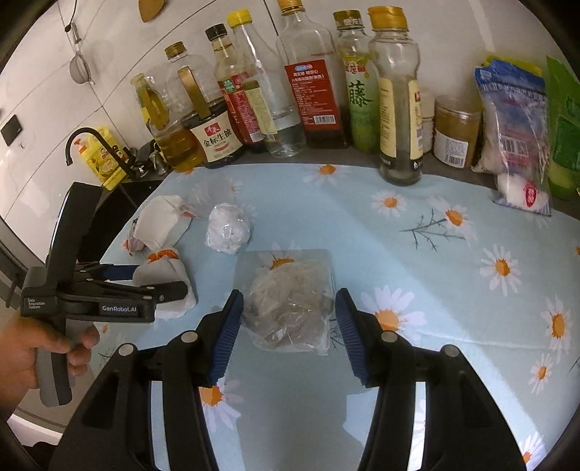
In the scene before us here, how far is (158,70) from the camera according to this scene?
10.47 inches

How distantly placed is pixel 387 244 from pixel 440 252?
52 millimetres

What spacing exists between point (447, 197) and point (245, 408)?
0.284 meters

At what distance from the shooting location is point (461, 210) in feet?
0.600

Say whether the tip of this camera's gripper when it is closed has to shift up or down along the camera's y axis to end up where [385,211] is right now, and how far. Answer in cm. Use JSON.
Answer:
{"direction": "up", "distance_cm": 6.7}

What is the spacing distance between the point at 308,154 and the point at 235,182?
0.120 m

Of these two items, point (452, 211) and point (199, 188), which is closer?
point (452, 211)

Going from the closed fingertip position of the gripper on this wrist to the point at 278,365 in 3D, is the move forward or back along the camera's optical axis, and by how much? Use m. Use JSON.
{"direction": "forward", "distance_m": 0.025}

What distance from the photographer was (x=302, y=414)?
124 mm

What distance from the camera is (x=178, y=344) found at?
70 mm

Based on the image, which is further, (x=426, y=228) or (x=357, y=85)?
(x=357, y=85)

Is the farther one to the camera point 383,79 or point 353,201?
point 353,201

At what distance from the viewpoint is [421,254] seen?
0.173 meters

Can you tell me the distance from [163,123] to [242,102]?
0.185 metres

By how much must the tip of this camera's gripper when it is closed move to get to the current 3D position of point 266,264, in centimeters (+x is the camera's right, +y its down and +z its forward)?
(-2.2, -1.3, 9.0)

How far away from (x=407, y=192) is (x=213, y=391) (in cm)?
27.8

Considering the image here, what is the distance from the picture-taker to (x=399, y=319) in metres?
0.147

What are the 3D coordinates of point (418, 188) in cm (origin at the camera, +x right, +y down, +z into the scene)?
(14.9, -5.9, 21.8)

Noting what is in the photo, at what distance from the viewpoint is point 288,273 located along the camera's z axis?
129mm

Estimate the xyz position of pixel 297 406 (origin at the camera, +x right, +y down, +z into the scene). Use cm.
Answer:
(0.7, 12.1, 12.9)

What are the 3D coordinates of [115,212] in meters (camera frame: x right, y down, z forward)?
(-0.639, -0.104, 0.641)

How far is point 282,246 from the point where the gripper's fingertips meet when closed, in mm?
102

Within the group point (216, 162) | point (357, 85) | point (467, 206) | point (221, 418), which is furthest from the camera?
point (216, 162)

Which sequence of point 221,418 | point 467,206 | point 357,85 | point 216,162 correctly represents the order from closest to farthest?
1. point 221,418
2. point 467,206
3. point 357,85
4. point 216,162

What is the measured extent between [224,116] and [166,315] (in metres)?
0.315

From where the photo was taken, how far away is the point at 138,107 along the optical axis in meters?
0.470

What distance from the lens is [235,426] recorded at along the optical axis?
126mm
